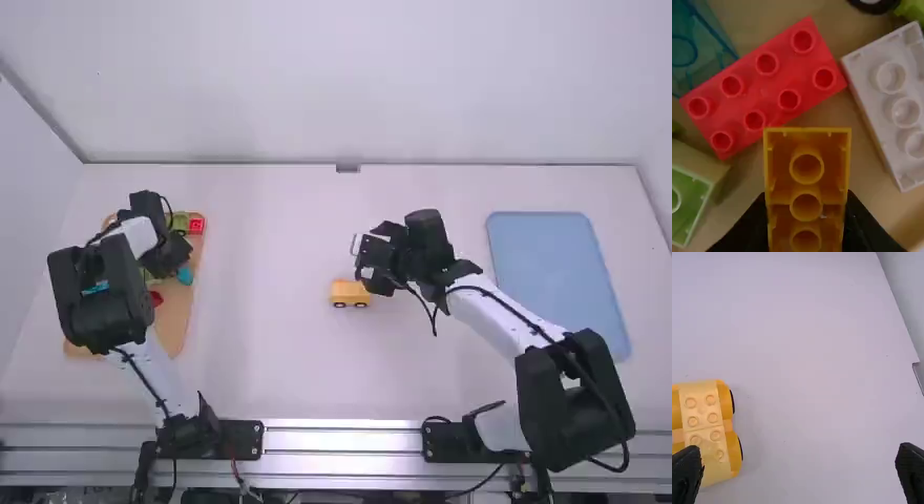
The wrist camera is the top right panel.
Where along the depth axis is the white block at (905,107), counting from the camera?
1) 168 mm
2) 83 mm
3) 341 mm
2
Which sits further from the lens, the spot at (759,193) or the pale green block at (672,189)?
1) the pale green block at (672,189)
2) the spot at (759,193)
2
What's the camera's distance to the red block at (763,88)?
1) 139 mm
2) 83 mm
2
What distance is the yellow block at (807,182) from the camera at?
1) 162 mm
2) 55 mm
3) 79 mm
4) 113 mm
3
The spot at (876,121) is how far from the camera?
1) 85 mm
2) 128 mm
1
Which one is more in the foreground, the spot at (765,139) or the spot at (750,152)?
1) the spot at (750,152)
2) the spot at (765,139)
2
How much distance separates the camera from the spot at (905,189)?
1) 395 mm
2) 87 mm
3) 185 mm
2
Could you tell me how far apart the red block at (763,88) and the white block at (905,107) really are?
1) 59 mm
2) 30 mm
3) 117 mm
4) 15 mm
1
